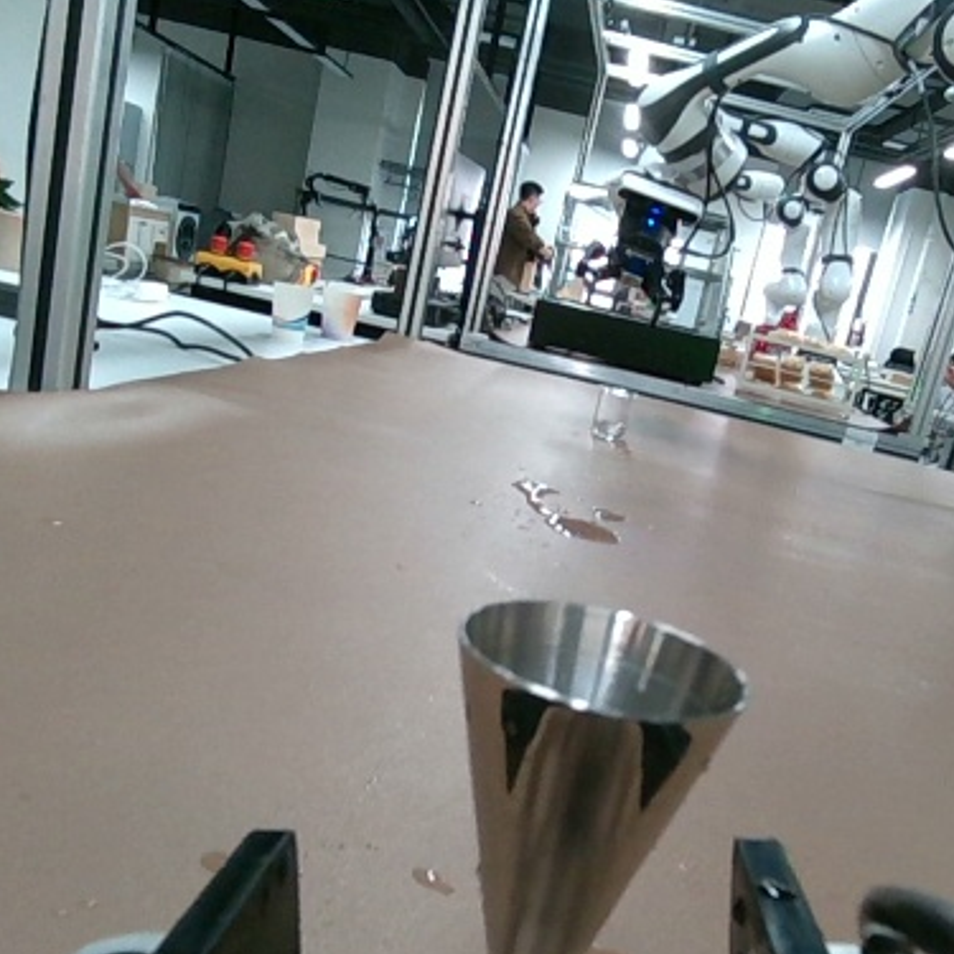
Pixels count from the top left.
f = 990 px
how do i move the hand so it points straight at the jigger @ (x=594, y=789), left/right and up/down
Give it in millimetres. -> 13 millimeters to the right, 27 millimeters up.
